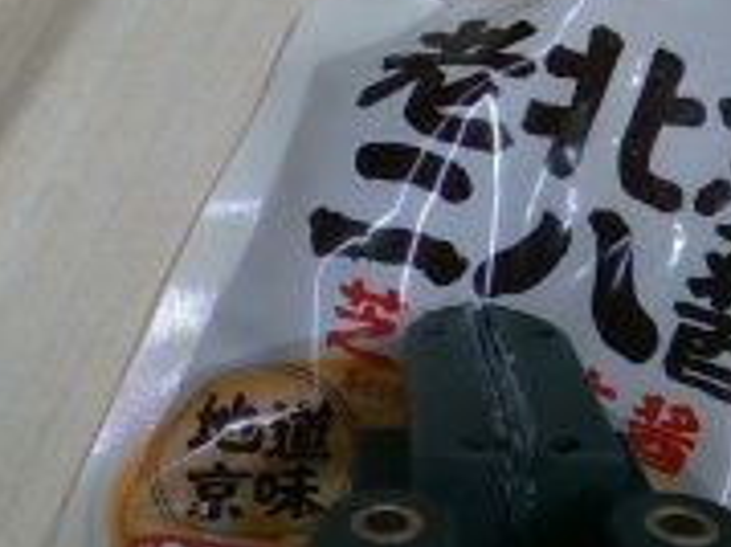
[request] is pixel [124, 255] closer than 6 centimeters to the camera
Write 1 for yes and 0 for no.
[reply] 0
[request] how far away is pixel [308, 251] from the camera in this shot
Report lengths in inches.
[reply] 3.7 inches, roughly.
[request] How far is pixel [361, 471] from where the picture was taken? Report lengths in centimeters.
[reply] Depth: 8.0 centimeters.
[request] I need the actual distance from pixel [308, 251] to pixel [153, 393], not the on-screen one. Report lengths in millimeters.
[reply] Straight line: 31 millimeters.
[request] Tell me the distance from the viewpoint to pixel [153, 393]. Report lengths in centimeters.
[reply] Looks like 11.0 centimeters.
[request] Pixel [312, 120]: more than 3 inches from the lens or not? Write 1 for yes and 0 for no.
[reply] 1
